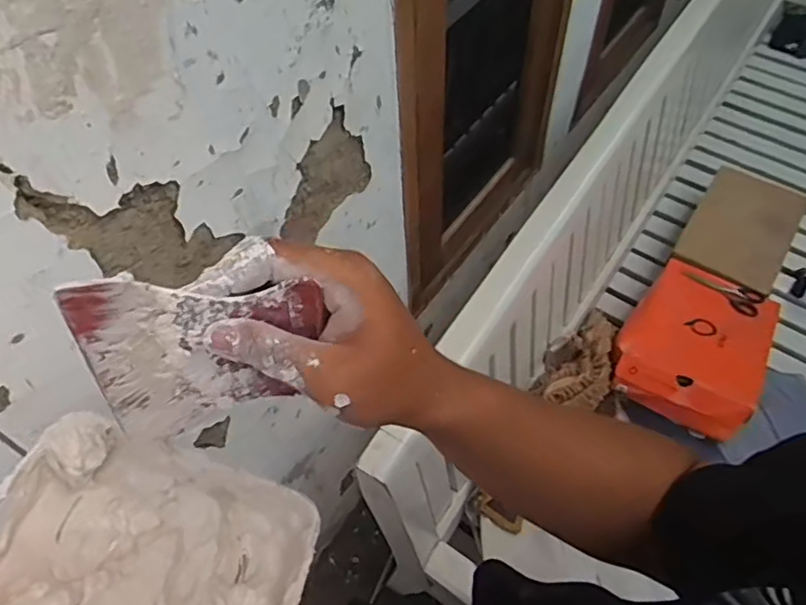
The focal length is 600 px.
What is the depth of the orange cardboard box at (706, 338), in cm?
112.8
